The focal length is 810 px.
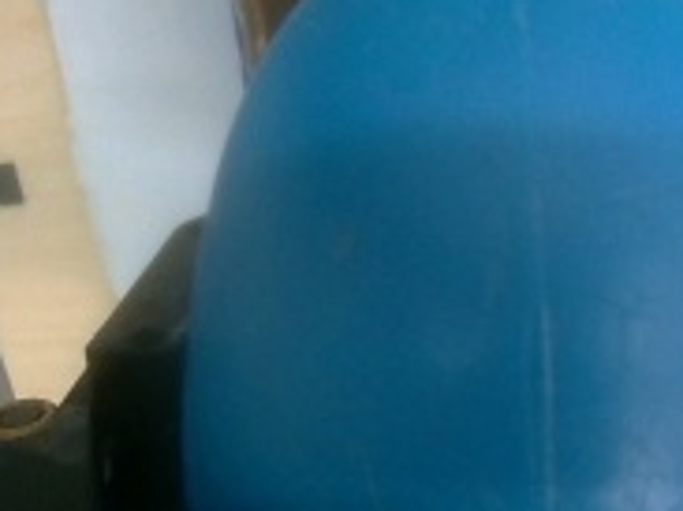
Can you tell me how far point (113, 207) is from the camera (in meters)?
0.394

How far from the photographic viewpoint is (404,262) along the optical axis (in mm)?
65

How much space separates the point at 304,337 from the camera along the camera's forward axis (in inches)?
2.64

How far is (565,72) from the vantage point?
0.223 feet

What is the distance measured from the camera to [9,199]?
411mm

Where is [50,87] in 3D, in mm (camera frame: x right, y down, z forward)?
(-135, -79, 386)

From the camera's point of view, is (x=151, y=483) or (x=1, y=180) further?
(x=1, y=180)

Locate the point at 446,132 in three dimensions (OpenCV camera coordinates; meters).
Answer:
(0.009, -0.010, 0.067)

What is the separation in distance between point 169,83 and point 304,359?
0.322 metres

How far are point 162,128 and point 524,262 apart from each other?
33.3 centimetres

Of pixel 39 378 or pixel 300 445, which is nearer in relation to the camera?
pixel 300 445

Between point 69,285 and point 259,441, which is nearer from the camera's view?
point 259,441

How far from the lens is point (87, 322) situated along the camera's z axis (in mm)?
437

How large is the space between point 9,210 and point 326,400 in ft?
1.273

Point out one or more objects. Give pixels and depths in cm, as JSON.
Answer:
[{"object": "bottle", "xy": [528, 333], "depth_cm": 6.2}]

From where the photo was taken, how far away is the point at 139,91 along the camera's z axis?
1.216 feet

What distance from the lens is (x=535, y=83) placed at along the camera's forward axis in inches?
2.66
